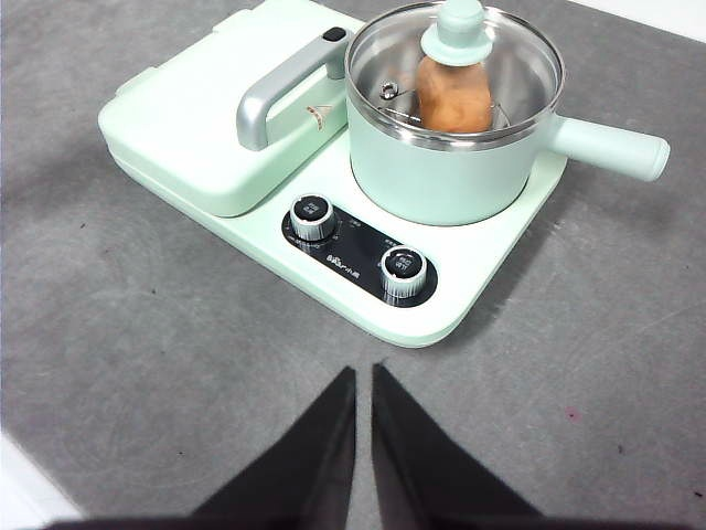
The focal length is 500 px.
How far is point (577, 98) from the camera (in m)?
0.556
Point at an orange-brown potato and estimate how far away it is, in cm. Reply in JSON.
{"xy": [455, 93], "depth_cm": 35.6}
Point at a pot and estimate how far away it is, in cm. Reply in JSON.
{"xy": [432, 177], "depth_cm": 34.8}
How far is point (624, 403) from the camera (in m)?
0.365
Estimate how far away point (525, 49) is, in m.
0.373
